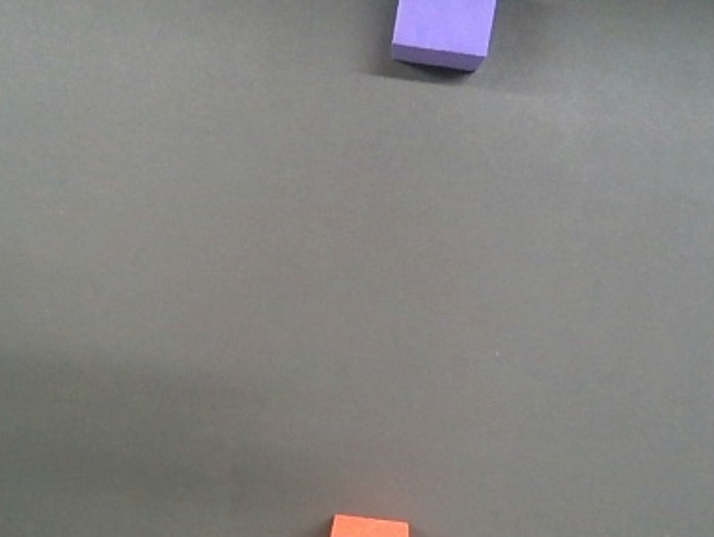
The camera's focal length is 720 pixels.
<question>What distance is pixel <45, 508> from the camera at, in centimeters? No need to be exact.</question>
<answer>~59 cm</answer>
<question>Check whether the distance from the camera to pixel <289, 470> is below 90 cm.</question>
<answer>yes</answer>
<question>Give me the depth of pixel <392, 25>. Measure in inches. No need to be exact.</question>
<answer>~21 in</answer>
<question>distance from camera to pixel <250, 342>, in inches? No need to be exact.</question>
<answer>~22 in</answer>
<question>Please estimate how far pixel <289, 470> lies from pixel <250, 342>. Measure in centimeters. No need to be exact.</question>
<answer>~11 cm</answer>
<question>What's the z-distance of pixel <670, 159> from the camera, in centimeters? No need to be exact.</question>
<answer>~53 cm</answer>
